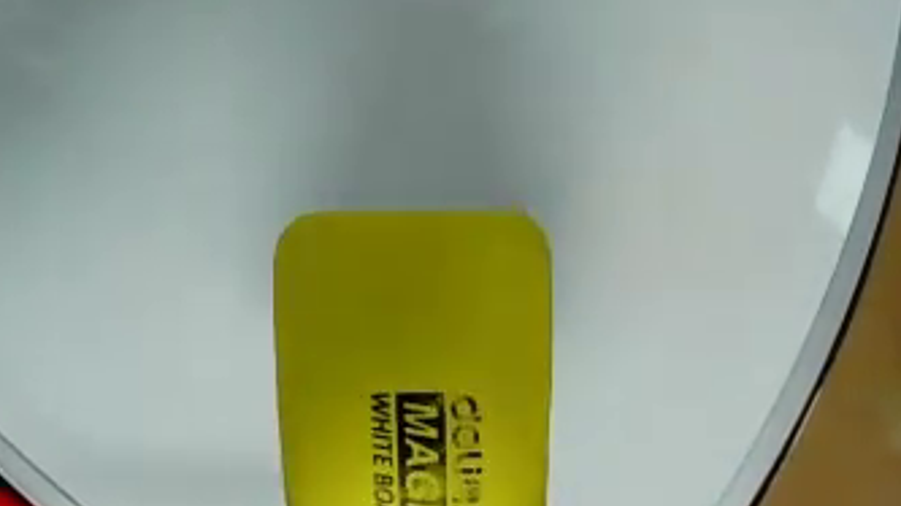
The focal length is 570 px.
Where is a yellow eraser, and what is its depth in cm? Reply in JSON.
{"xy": [412, 312], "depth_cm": 9.2}
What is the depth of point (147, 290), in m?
0.206
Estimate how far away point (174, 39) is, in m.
0.210
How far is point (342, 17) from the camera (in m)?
0.213
